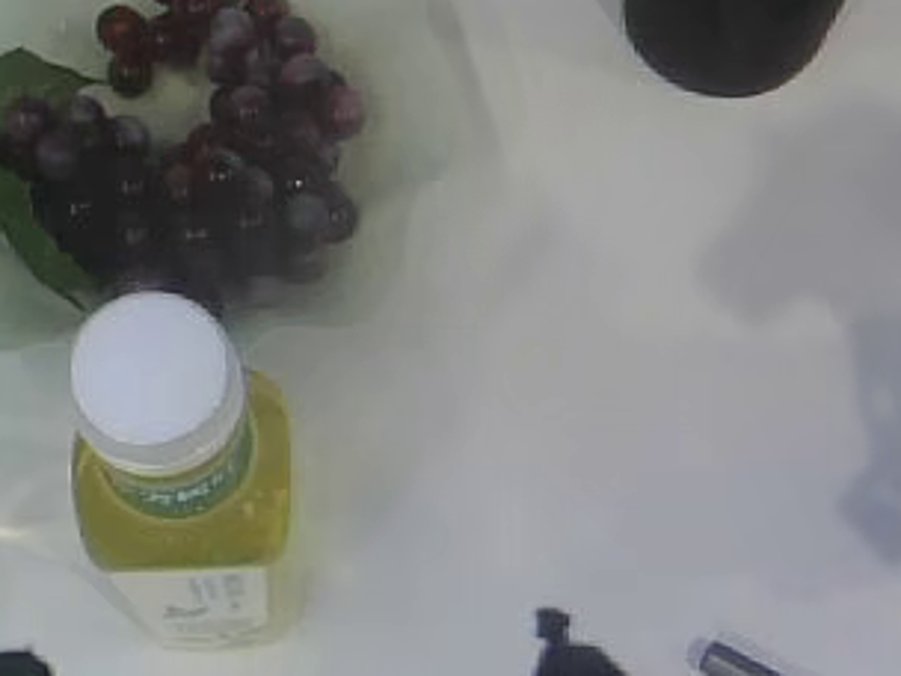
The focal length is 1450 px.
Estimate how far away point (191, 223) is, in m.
0.503
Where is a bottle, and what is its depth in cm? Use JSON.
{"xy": [182, 449], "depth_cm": 33.2}
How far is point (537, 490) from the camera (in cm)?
52.5
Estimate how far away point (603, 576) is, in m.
0.513
